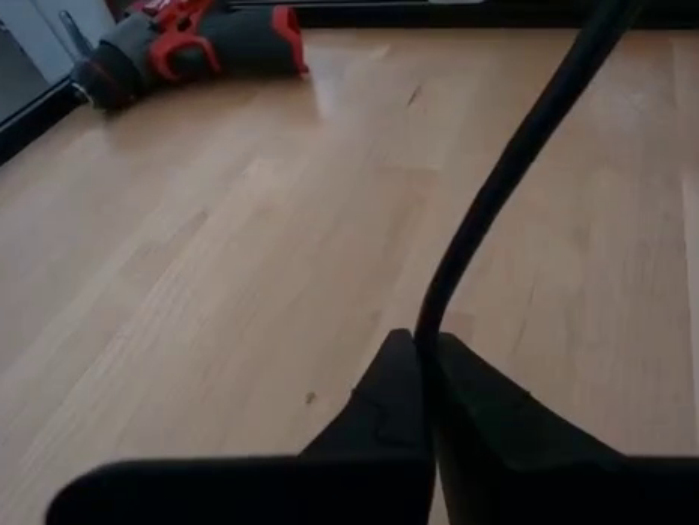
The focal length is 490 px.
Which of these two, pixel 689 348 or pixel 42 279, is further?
pixel 42 279

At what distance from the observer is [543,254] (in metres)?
0.236

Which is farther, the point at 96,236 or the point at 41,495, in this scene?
the point at 96,236

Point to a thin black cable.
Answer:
(501, 191)

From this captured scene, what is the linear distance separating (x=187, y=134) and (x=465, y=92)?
213 mm

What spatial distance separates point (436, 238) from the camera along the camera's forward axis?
0.257m

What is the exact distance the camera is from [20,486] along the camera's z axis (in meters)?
0.208

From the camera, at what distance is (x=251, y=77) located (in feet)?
1.417

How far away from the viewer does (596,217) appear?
0.245 metres

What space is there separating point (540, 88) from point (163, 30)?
1.024ft

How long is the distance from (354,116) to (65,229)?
0.683 feet

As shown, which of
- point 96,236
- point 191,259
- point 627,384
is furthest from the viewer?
point 96,236

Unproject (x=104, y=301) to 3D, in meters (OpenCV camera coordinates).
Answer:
(-0.133, 0.021, 0.274)

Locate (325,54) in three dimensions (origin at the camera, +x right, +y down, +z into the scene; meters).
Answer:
(-0.021, -0.185, 0.439)

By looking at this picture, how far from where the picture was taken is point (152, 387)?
22.8cm

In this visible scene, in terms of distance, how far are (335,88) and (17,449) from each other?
310 millimetres

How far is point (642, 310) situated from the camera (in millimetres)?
204

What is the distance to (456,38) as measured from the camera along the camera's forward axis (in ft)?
1.360
